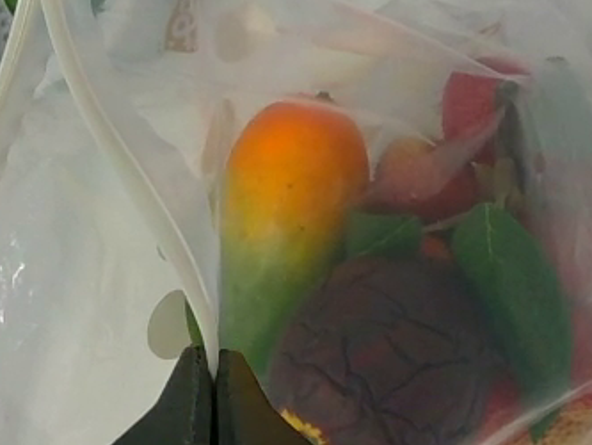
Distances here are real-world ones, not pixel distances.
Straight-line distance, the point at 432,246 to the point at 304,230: 4 cm.
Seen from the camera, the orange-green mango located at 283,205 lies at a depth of 23 cm.
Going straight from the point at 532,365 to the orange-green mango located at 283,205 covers 9 cm.
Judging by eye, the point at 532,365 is 22 cm from the camera.
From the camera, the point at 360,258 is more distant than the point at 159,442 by 12 cm.
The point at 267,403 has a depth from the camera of 11 cm.
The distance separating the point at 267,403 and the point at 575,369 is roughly 16 cm.
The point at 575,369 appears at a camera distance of 23 cm.
